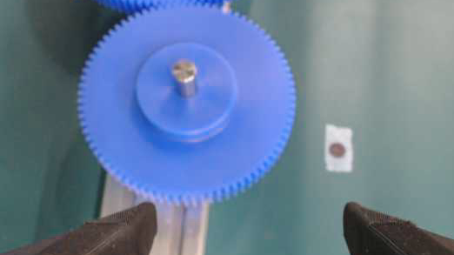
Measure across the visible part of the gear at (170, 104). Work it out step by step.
Actual size ≈ 12.1 cm
Opposite edges: (78, 104), (295, 104)
Apparent size = 295 − 78 = 217 px
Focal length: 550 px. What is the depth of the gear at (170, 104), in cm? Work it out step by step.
Distance from the camera = focal length × actual size / apparent size = 550 × 12.1 / 217 = 30.7 cm
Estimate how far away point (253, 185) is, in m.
0.352
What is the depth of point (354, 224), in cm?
15.3
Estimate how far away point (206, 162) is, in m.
0.300
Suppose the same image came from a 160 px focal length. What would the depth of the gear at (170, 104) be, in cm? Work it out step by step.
Distance from the camera = focal length × actual size / apparent size = 160 × 12.1 / 217 = 8.9 cm
